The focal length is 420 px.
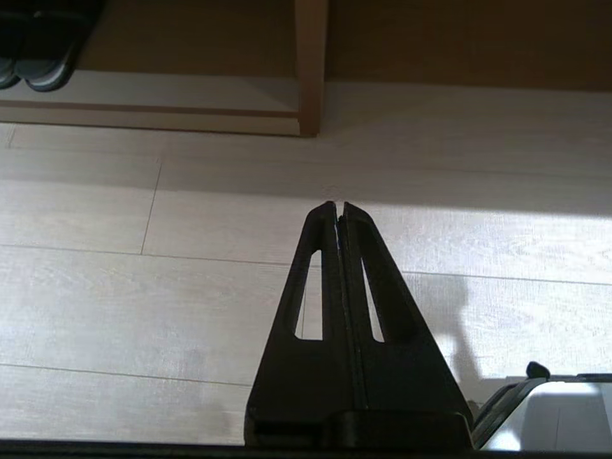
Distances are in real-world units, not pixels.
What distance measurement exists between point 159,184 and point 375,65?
487 mm

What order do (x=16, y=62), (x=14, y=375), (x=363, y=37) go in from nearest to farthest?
(x=14, y=375)
(x=16, y=62)
(x=363, y=37)

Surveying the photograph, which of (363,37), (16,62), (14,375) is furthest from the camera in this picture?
(363,37)

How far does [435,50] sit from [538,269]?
0.48 m

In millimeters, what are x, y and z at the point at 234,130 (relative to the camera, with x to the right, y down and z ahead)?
(-135, -188, 782)

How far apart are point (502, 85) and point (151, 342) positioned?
80.5 cm

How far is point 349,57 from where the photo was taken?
85.1 centimetres

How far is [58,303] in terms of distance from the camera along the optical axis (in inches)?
26.95

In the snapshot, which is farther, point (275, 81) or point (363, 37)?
point (363, 37)

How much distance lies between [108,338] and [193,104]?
42.3 centimetres

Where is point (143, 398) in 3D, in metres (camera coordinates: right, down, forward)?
(-0.252, 0.261, 0.632)

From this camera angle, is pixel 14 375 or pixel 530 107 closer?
pixel 14 375

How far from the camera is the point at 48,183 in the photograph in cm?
76.4

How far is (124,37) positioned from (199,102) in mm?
219

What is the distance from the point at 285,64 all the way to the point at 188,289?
1.435 ft

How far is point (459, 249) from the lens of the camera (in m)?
0.71

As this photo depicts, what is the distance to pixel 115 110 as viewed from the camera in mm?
743

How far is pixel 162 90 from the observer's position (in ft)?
2.44

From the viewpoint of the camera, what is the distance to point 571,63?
0.83 m

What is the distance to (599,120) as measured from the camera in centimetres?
78.7

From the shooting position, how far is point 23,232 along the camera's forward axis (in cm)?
72.9

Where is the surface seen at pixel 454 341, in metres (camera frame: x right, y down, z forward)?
(0.235, 0.176, 0.653)

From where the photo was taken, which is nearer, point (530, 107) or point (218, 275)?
point (218, 275)
